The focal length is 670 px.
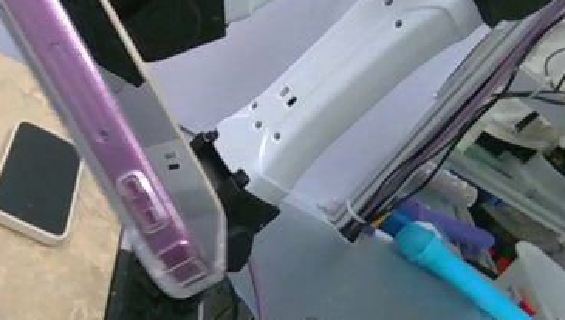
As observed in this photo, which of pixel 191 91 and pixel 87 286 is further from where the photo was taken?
pixel 191 91

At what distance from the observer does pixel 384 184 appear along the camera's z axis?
0.874 metres

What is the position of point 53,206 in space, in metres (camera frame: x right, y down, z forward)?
(-0.206, 0.041, 0.572)

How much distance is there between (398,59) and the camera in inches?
18.78

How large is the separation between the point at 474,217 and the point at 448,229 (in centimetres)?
24.5

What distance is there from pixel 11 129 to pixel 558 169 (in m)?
1.188

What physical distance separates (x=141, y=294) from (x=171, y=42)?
286 mm

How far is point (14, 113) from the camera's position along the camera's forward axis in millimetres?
660

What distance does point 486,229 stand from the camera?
128.1 centimetres

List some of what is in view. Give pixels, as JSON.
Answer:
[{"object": "phone case", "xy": [78, 81]}]

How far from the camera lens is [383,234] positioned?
96.0cm

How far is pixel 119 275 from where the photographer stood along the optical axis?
56.1 cm

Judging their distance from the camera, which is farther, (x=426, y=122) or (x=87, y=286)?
(x=426, y=122)

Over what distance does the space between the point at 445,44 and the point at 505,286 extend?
73.7cm

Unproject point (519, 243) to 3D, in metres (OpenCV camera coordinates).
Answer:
(0.405, 0.150, 1.236)

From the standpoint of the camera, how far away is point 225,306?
1.889 ft

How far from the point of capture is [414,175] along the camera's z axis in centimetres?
87.6

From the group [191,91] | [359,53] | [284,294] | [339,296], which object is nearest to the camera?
[359,53]
